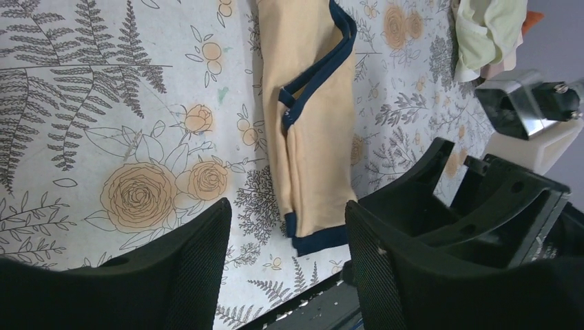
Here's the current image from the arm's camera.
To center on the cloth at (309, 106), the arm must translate right.
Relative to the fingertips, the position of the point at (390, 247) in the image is lower.
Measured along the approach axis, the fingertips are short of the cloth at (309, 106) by 0.092 m.
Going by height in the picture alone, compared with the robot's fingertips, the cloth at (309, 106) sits higher.
